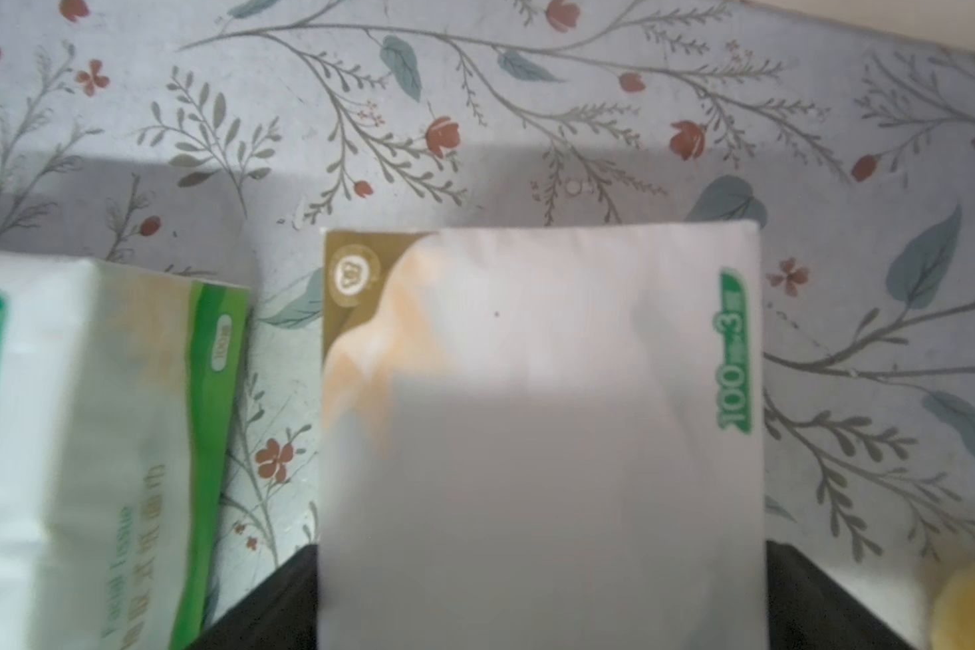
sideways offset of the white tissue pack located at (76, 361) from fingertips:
Left 10.4 centimeters
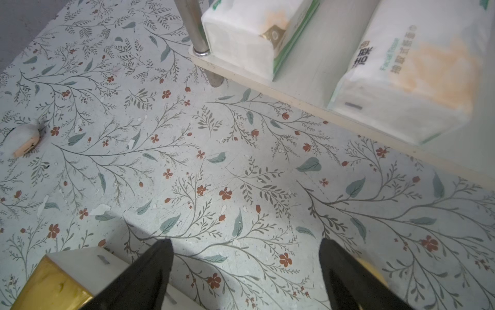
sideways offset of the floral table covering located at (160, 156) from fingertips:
Left 13.4 centimeters
